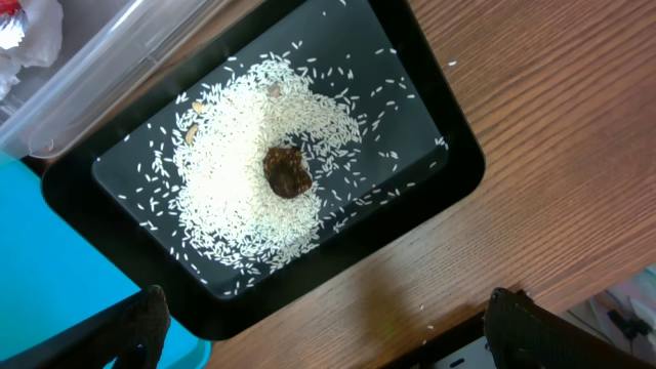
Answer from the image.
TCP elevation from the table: 187mm
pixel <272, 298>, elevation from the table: 23mm
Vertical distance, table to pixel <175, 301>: 27mm
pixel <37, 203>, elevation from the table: 0mm
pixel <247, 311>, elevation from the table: 21mm
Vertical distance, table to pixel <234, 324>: 29mm
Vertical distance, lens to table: 262mm
